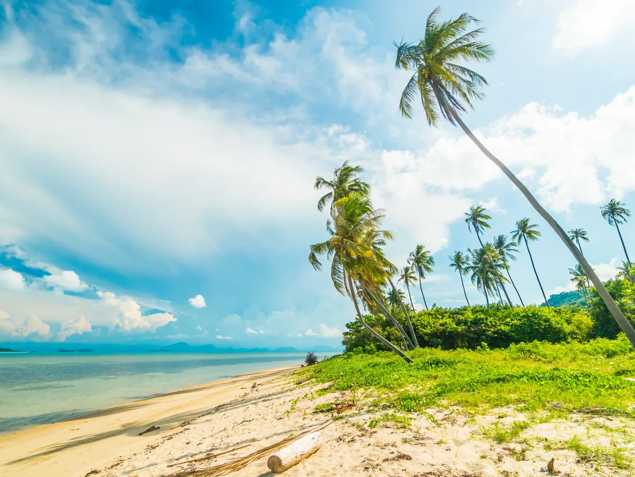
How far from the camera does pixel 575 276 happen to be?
51.2 m

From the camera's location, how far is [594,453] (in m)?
3.70

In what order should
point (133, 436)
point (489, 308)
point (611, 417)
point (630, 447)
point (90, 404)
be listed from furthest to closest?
point (489, 308), point (90, 404), point (133, 436), point (611, 417), point (630, 447)

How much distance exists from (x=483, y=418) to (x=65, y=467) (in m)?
10.8

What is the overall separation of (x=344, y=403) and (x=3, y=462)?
1068 centimetres

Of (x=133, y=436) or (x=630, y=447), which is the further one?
(x=133, y=436)

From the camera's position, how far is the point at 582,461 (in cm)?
359

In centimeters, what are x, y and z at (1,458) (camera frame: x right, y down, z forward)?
(-999, 701, 1007)

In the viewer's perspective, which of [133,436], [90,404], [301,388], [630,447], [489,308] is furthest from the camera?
[489,308]

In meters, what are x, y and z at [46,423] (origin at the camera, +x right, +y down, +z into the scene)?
(-13.17, 9.06, 15.39)

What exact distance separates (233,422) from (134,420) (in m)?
8.15

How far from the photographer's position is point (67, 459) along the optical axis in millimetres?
9191

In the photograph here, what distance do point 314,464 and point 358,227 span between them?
40.5 feet

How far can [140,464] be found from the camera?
23.8ft

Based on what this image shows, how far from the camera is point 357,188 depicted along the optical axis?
2398 cm

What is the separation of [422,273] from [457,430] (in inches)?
1749

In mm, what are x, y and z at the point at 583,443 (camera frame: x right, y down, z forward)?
(3688, 2829, 3988)

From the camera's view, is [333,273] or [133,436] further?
[333,273]

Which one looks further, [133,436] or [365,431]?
[133,436]

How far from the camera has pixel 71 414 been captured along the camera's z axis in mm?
17155

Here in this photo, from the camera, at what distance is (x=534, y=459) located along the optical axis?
386 centimetres

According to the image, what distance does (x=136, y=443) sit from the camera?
32.6 ft

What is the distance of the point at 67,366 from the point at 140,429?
59.7 metres
